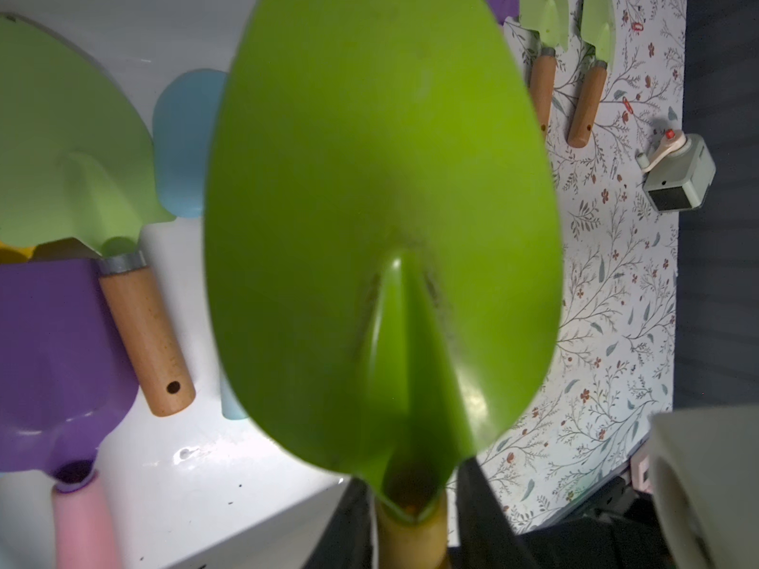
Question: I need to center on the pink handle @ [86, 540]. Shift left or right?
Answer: left

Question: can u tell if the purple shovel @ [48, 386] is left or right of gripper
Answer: left

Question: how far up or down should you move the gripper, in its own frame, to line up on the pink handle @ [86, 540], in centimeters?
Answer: down 9.1 cm

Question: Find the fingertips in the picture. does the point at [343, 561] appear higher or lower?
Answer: lower

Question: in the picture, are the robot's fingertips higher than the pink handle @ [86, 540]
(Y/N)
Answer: Y

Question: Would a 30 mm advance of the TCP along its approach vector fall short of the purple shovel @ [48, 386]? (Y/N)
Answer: Y

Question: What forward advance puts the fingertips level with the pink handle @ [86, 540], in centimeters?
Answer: 2.6 cm

